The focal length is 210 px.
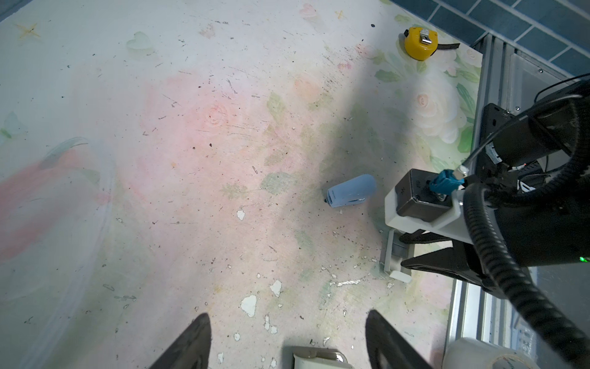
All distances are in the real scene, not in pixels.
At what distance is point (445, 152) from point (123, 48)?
0.530 metres

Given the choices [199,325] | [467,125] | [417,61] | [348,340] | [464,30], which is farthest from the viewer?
[464,30]

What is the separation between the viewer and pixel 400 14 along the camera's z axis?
44.2cm

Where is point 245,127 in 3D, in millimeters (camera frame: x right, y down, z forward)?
(-61, -100, 300)

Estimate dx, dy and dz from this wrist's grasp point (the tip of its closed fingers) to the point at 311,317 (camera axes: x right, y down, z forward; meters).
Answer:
(0.030, 0.078, 0.152)

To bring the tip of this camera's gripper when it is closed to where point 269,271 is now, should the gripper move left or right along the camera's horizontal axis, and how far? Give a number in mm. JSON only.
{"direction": "left", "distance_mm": 20}

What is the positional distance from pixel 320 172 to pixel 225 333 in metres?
0.221

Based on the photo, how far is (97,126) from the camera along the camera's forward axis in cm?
26.5

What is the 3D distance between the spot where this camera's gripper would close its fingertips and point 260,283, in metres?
0.160

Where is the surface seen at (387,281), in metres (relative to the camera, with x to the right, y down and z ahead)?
(0.134, 0.099, 0.274)

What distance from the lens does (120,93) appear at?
0.282 metres

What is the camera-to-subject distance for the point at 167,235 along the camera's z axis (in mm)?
243

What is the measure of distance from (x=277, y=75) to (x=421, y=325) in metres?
0.397

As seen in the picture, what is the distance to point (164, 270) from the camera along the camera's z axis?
0.233 m

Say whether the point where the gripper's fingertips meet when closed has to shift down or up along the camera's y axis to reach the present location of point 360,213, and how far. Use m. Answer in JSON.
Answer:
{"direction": "up", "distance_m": 0.034}

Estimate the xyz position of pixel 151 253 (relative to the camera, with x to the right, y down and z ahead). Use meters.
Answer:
(-0.153, 0.055, 0.235)

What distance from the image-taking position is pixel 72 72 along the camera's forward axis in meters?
0.279

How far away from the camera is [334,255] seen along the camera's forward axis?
0.271m

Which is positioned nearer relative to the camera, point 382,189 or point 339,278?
point 339,278

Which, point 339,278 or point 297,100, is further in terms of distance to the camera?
point 297,100

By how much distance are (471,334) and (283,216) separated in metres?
0.292

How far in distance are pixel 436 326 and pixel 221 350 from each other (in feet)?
0.888

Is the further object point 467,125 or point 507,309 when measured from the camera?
point 467,125

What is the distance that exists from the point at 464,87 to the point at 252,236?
19.55 inches

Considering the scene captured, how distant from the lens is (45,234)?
0.731ft

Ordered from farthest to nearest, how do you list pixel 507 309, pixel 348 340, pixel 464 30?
pixel 464 30 > pixel 507 309 > pixel 348 340

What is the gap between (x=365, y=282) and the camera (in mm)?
269
